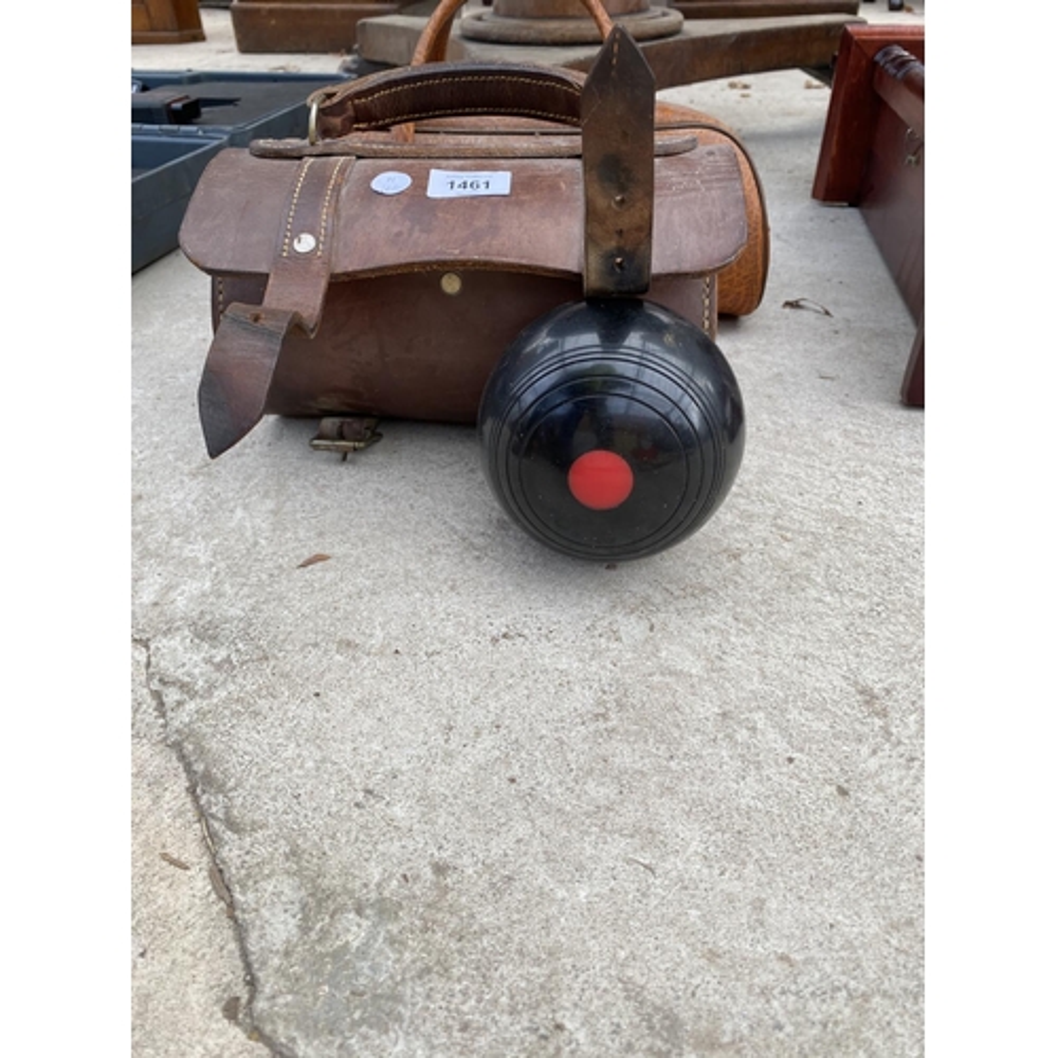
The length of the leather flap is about 28.9 cm.
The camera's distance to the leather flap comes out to 67.5 cm.
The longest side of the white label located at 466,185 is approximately 4.2 cm.
